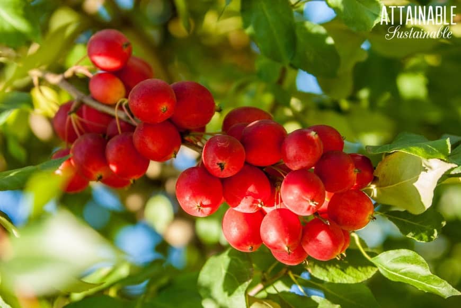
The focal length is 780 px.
Q: From this vantage point, how far off is the green leaf @ (415, 146)? Tell me briefly.
A: 372 millimeters or so.
Q: How far into the scene is the red crabapple @ (244, 116), counting from the camera? Answer in a sentence.
A: The red crabapple @ (244, 116) sits about 436 millimeters away.
Q: Are the camera and the cluster of red crabapples @ (279, 188) separated by more than 200 millimeters?
A: yes
Q: Where along the depth axis is the surface at (220, 145), counting from the camera? Tell me briefly.
A: Somewhere near 383 millimeters.
